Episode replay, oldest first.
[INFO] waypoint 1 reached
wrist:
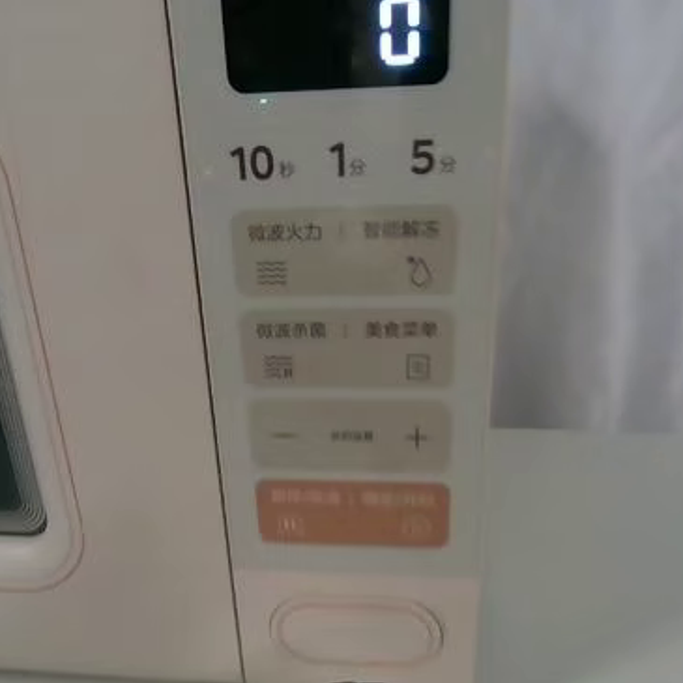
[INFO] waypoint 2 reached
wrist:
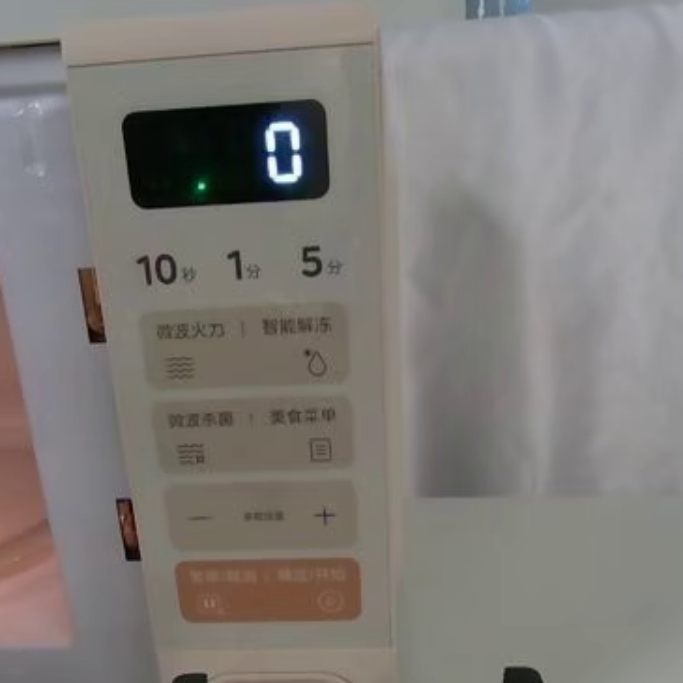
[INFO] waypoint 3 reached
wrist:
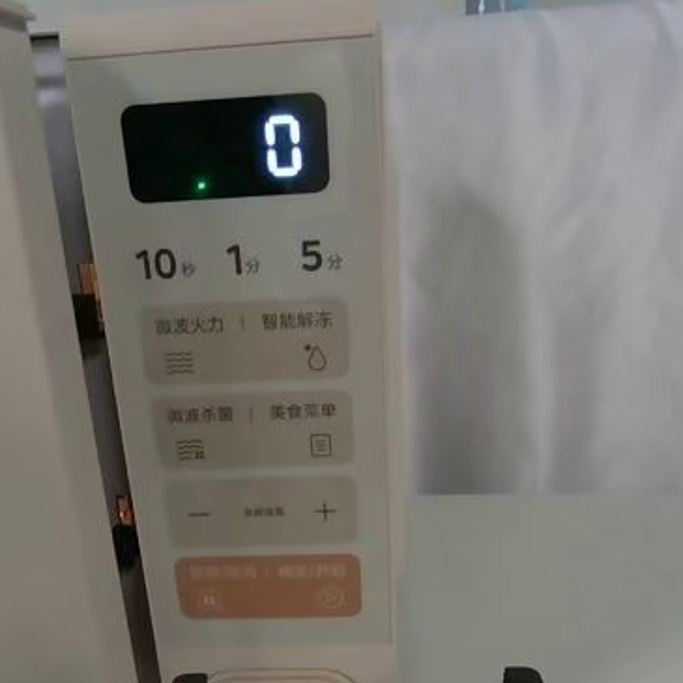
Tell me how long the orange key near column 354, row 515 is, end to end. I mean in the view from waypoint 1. 2.3 inches
